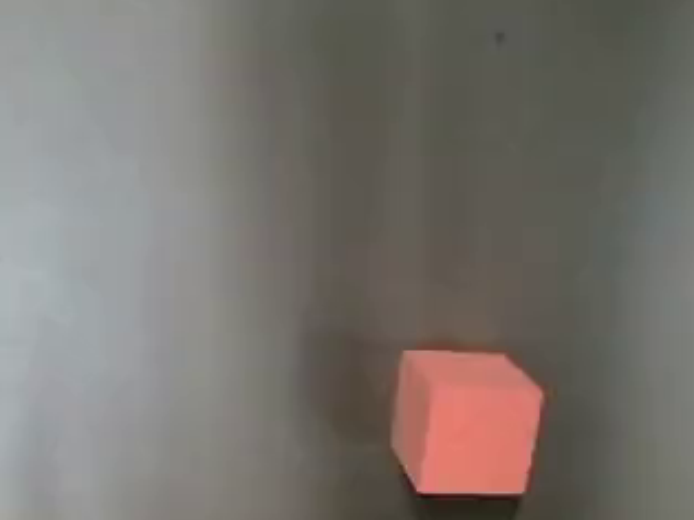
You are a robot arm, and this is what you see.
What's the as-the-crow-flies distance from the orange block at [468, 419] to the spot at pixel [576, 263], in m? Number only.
0.120
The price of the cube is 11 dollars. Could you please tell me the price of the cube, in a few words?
11 dollars
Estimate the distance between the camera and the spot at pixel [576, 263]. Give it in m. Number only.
0.498
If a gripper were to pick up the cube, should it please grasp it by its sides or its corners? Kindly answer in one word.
Sides
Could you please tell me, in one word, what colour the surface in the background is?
Grey
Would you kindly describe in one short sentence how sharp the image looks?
The image looks rather soft and slightly blurry.
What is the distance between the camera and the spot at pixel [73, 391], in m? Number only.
0.461
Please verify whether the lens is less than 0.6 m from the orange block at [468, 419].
Yes
